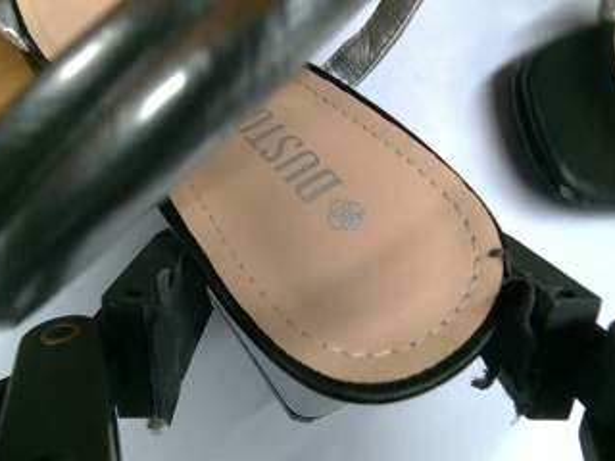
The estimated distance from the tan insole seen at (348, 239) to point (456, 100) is 130 millimetres.
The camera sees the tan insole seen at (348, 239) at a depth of 81 millimetres.
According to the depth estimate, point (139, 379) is 71 millimetres from the camera.
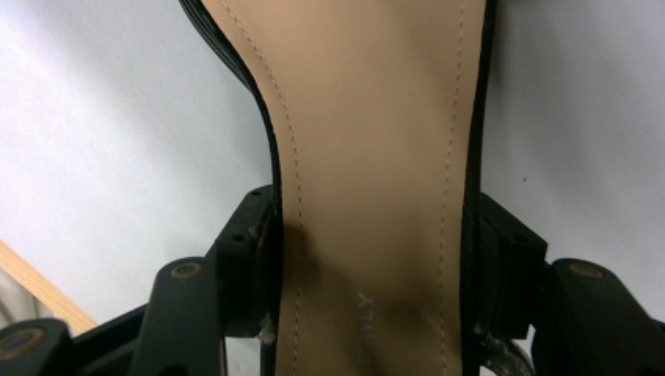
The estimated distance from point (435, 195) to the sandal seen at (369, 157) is 17 millimetres.
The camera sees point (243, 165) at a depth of 115 millimetres.
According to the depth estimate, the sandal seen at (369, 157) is 77 millimetres from the camera.
